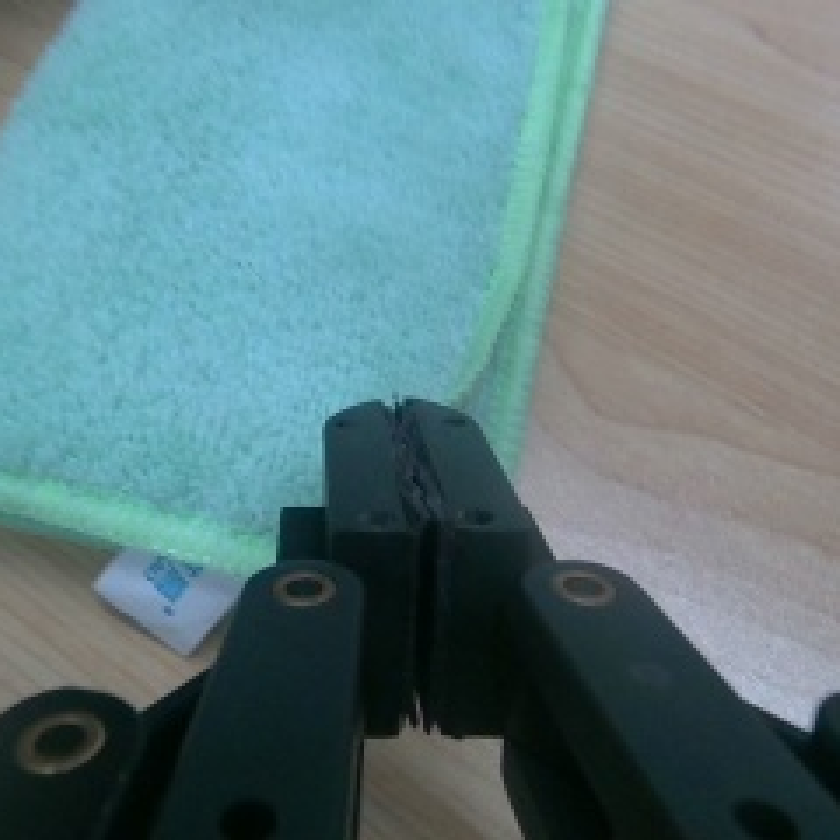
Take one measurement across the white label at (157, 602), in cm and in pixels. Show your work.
Real span ≈ 1.3 cm
Endpoints: (141, 626), (186, 563)
Span in the image = √((186 - 141)² + (626 - 563)²) = 77 px
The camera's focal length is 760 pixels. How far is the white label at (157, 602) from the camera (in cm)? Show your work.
Distance = focal length · real span / span in the image = 760 · 1.3 / 77 = 12.8 cm
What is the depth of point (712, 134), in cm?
16.9
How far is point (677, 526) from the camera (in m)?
0.133
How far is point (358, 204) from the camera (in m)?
0.167
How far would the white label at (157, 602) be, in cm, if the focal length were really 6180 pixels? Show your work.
Distance = focal length · real span / span in the image = 6180 · 1.3 / 77 = 104.3 cm
